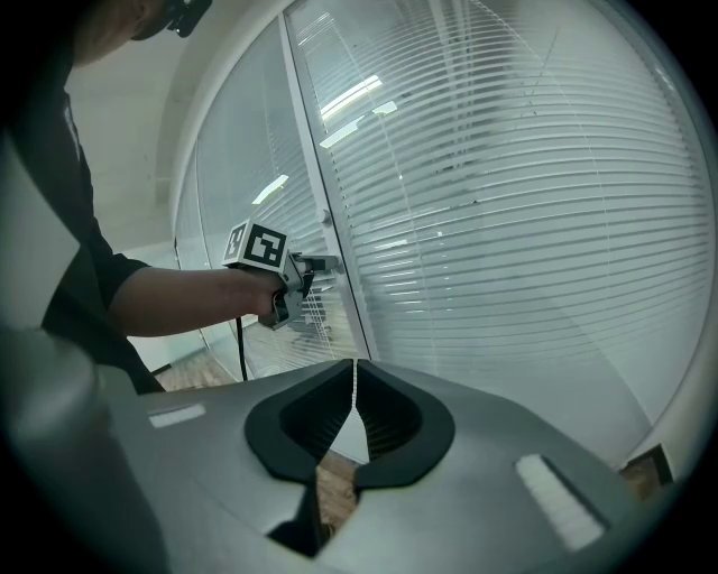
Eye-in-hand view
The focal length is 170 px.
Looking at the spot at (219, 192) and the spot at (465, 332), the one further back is the spot at (219, 192).
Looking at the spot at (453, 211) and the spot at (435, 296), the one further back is the spot at (435, 296).
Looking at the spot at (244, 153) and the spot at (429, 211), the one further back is the spot at (244, 153).
